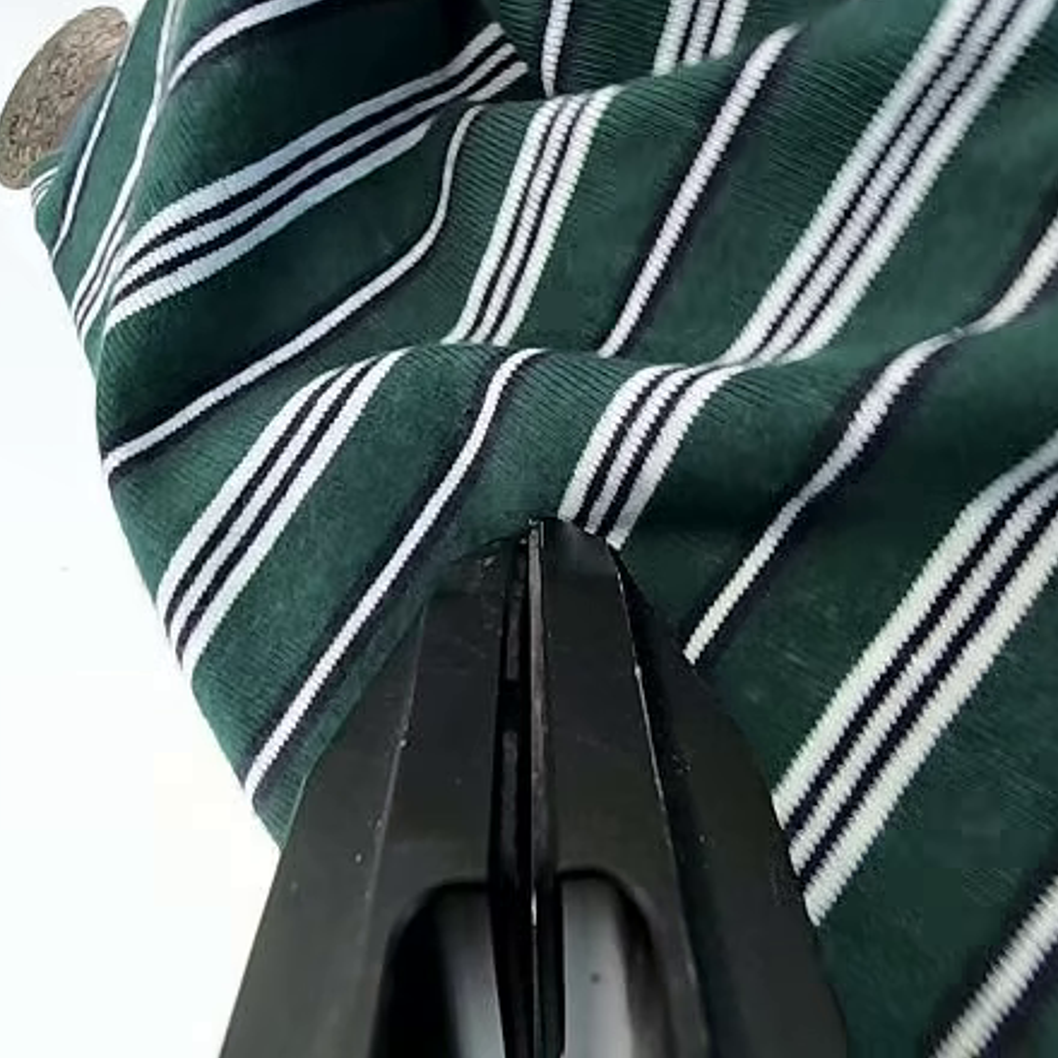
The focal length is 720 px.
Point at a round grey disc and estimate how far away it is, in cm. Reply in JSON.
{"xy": [54, 92], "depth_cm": 23.7}
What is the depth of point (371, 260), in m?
0.129
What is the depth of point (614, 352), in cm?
11.4
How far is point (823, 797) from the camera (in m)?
0.084
